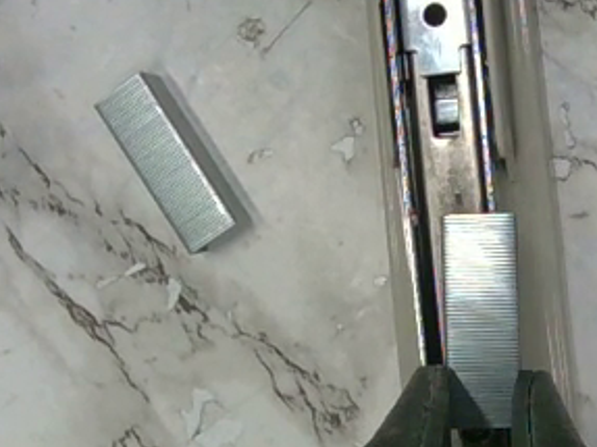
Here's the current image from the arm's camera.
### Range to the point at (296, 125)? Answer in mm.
194 mm

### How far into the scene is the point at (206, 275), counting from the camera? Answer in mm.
202 mm

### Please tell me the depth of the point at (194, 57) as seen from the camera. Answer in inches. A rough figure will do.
8 in

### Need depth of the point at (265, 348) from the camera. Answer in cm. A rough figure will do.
20 cm

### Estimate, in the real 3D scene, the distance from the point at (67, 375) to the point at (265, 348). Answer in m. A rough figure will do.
0.05 m

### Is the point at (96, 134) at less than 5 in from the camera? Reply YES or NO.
NO

